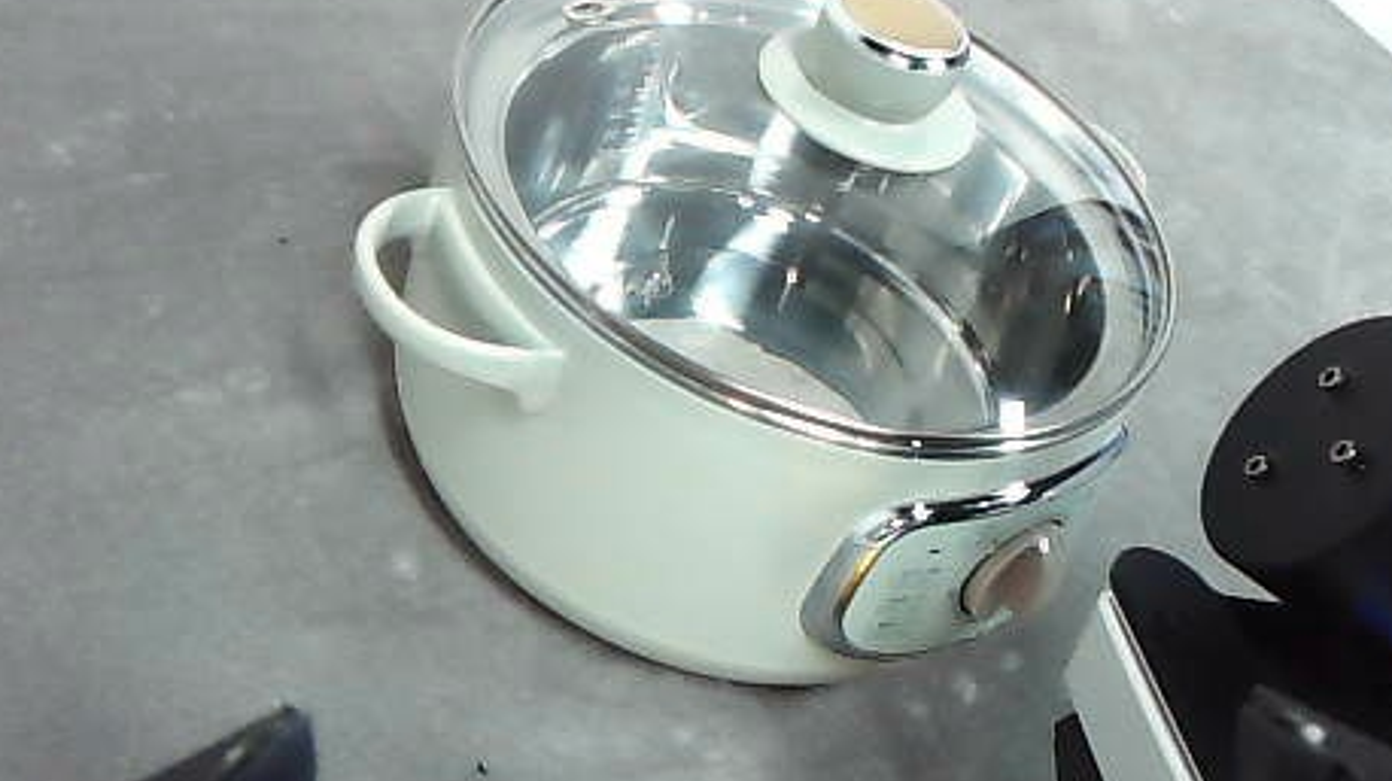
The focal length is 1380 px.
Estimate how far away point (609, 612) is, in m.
0.42
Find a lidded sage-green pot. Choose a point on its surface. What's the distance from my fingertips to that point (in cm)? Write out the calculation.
Where the fingertips would meet: at (778, 745), depth ≈ 13.3 cm
Lidded sage-green pot: at (700, 499), depth ≈ 38.1 cm
Forward = object depth − fingertip depth = 38.1 − 13.3 = 24.8 cm
Right of the fingertips ≈ -2.2 cm
Down from the fingertips ≈ -1.8 cm
Total distance = √(forward² + right² + down²) = √(24.8² + (-2.2)² + (-1.8)²) = 25.0 cm
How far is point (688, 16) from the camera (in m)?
0.48
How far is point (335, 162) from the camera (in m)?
0.57
